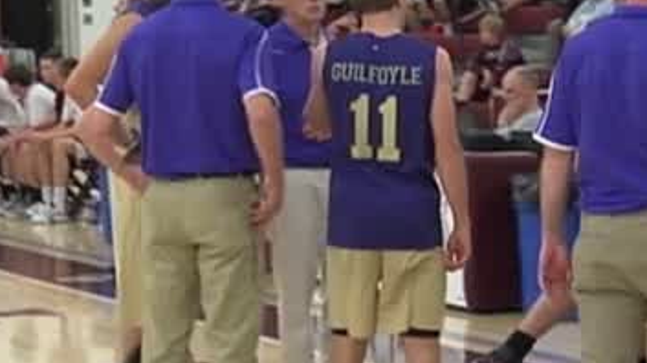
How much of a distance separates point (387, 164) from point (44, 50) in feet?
59.4

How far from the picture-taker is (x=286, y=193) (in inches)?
279

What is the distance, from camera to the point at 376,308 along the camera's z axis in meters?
6.18

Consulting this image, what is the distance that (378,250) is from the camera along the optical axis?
6.14 meters

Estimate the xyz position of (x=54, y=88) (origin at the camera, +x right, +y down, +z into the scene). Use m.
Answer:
(-2.08, -0.71, 16.18)

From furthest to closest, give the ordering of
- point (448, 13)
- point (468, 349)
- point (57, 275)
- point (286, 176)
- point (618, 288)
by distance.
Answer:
point (448, 13) > point (57, 275) > point (468, 349) > point (286, 176) > point (618, 288)

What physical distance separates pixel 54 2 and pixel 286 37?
1751 centimetres

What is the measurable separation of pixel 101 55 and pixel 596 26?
5.78 feet

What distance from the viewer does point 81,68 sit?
6583mm

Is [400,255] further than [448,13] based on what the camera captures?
No

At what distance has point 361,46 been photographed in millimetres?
6164

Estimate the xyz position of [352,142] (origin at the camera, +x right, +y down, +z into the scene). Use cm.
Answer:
(9, -12, 618)

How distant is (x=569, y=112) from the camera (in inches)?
218

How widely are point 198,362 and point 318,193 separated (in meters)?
1.98

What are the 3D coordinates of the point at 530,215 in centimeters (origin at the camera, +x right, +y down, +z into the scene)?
(95, 16, 977)

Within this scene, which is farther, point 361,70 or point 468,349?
point 468,349

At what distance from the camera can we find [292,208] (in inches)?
279

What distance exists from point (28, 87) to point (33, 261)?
332 centimetres

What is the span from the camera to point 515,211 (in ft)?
33.0

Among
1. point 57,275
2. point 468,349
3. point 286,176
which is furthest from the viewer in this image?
point 57,275

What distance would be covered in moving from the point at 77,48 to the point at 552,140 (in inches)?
744

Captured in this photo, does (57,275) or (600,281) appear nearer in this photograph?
(600,281)

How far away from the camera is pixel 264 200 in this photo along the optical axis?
6034 millimetres
